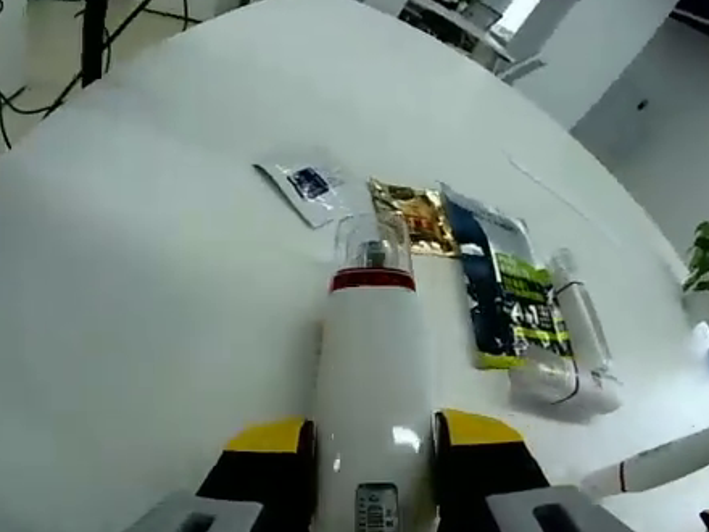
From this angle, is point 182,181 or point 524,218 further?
point 524,218

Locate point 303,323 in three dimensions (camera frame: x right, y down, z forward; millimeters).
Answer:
(-25, 28, 166)

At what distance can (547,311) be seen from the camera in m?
0.25

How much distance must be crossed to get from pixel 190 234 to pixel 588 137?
12.795 ft

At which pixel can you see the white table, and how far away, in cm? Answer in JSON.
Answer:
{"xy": [134, 292], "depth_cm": 13.5}

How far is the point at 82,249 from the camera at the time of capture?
0.430ft

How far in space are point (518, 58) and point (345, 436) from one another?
10.449 ft

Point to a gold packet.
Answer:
(411, 216)

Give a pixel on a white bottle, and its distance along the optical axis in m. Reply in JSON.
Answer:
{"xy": [369, 373], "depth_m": 0.104}

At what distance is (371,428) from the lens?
0.09 meters

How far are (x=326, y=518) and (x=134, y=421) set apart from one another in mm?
85

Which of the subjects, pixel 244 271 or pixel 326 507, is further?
pixel 244 271

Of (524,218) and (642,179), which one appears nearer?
(524,218)

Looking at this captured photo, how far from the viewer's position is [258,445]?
0.282ft

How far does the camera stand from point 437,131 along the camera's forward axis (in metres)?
0.36

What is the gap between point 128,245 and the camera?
0.475ft

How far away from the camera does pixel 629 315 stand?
35.9cm

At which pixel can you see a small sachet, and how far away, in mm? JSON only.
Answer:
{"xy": [308, 186], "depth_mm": 220}

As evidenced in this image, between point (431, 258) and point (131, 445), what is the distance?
0.21 metres

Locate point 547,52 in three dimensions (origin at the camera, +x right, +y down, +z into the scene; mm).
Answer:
(1527, -1704, 2007)

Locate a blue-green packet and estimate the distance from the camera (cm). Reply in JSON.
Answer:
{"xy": [508, 295], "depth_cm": 24.0}

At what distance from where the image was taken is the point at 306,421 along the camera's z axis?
10.1 cm

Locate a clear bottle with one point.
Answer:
[577,337]
